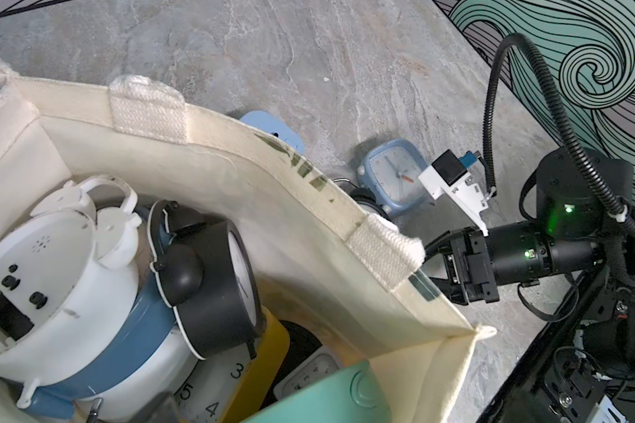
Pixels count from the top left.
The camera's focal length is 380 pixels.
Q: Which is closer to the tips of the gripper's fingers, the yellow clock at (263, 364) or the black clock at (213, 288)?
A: black clock
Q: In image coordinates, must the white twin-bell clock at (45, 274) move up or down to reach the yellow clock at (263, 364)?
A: down
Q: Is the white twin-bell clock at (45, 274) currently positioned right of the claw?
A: no
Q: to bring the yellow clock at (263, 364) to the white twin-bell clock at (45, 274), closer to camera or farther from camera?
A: closer
